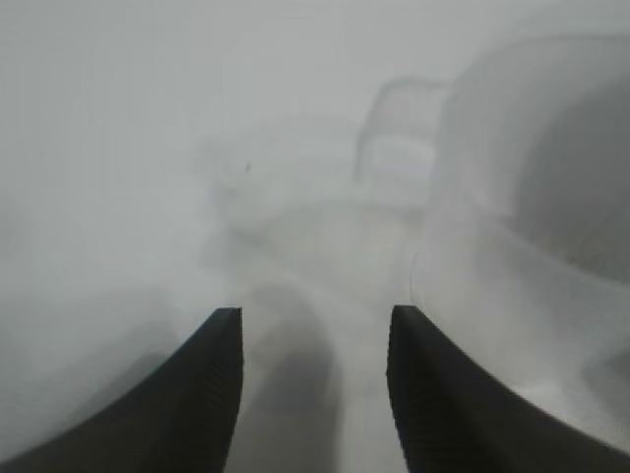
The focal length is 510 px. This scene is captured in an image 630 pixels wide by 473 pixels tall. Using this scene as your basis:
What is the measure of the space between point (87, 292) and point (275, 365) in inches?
2.87

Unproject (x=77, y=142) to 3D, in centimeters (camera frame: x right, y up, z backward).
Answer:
(-10.3, 3.4, -21.7)

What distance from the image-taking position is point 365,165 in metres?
0.209

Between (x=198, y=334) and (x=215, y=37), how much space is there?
0.185 metres

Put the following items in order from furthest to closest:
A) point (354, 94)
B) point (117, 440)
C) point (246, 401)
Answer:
point (354, 94)
point (246, 401)
point (117, 440)

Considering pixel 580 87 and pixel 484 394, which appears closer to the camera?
pixel 484 394

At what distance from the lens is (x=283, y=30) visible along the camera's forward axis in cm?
25.1

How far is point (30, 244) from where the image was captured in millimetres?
193

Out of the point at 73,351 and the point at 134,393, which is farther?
the point at 73,351

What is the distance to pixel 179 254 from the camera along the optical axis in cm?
19.0

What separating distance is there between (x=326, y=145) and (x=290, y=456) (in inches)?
4.68

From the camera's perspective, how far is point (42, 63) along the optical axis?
0.789 feet

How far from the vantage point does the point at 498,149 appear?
0.215 metres

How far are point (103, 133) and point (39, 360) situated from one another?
9.6 cm

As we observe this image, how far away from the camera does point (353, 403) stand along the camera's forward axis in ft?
0.548

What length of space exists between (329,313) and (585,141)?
0.133 meters

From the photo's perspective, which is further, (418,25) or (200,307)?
(418,25)

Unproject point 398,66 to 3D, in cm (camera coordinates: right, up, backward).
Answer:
(3.5, 7.3, -23.7)

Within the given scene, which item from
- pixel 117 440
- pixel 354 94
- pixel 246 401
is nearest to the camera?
pixel 117 440

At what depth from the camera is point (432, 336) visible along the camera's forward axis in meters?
0.102

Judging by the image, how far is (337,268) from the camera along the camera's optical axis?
0.615 ft

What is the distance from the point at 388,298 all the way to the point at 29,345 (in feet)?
0.410

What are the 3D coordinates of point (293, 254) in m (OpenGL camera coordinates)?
(-0.010, -0.012, -0.190)
